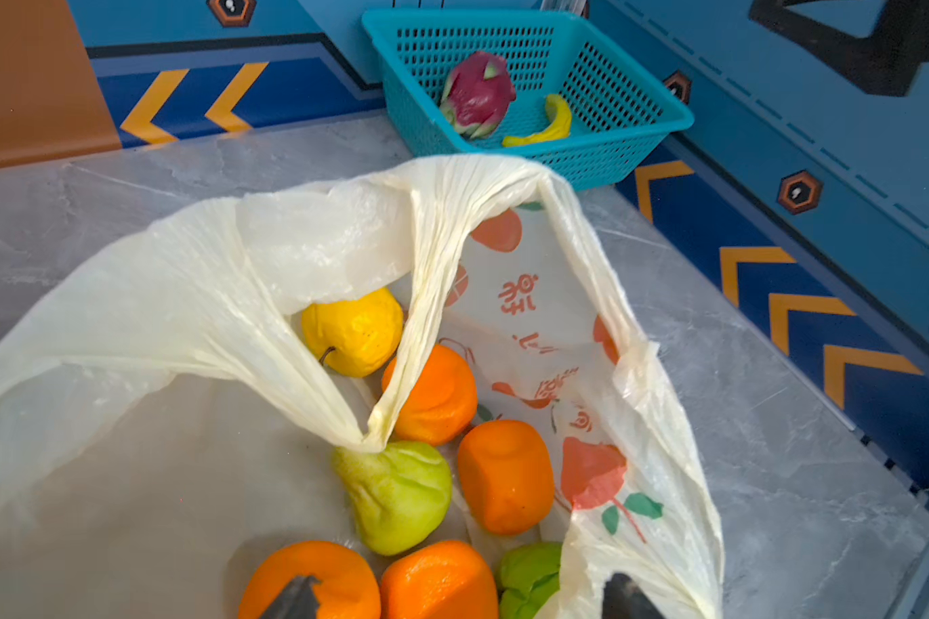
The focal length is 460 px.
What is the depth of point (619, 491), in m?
0.216
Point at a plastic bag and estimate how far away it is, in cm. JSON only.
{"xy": [99, 601], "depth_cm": 27.1}
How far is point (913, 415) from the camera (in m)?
0.510
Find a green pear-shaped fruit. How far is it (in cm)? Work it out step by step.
Location: (398, 482)
Edge pixels: (352, 506), (450, 469)
Apparent span = √((450 − 352)² + (506 − 469)²) = 105 px
Physical span ≈ 6.5 cm
Distance from the camera = focal length × physical span / apparent span = 460 × 6.5 / 105 = 28.5 cm
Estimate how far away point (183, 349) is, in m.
0.147
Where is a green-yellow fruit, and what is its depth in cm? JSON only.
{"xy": [528, 567], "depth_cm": 27.8}
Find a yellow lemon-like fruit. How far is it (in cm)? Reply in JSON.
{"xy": [352, 327], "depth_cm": 33.8}
